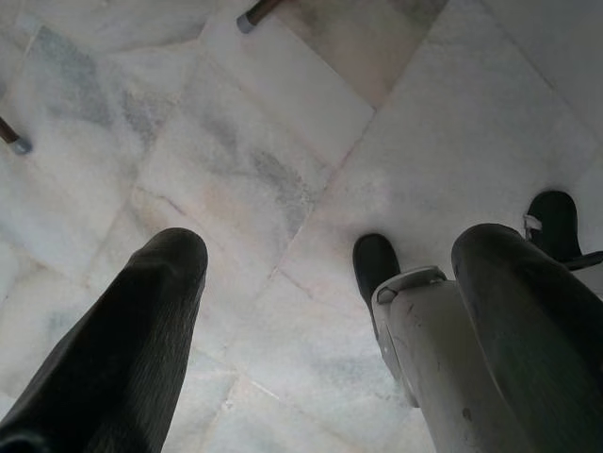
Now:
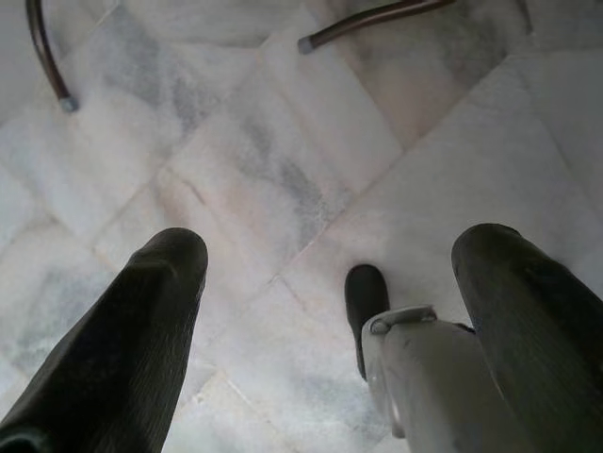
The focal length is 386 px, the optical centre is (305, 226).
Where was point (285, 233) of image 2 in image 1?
[272, 225]
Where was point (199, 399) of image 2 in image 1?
[228, 405]
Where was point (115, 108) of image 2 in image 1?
[68, 138]
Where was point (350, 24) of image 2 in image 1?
out of view
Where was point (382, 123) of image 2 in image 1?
[344, 87]
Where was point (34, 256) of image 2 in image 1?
[31, 305]
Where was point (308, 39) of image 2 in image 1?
[246, 16]
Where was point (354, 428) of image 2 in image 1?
[386, 399]
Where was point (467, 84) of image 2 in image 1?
[425, 23]
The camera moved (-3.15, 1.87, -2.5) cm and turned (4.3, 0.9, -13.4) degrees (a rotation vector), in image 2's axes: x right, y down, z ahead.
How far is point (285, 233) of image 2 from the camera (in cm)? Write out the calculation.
Match in image 1: (272, 225)
Lens distortion: small
Without the rotation = (272, 225) rotated by (-4.3, -0.9, 13.4) degrees = (264, 245)
Disparity in x = 264 - 285 = -21 px
Pixels from centre = 264 - 305 = -41 px
Depth = (focal length * move right - pixels from centre * move ahead) / disparity = (386 * (-3.15) - (-41) * (-2.5)) / (-21) = (-1215.9 - 102.5) / (-21) = -1318.4 / (-21) = 62.8 cm
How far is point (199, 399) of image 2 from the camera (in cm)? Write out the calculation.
Match in image 1: (228, 405)
Lens distortion: small
Without the rotation = (228, 405) rotated by (-4.3, -0.9, 13.4) degrees = (174, 417)
Disparity in x = 174 - 199 = -25 px
Pixels from centre = 174 - 305 = -131 px
Depth = (focal length * move right - pixels from centre * move ahead) / disparity = (386 * (-3.15) - (-131) * (-2.5)) / (-25) = (-1215.9 - 327.5) / (-25) = -1543.4 / (-25) = 61.7 cm
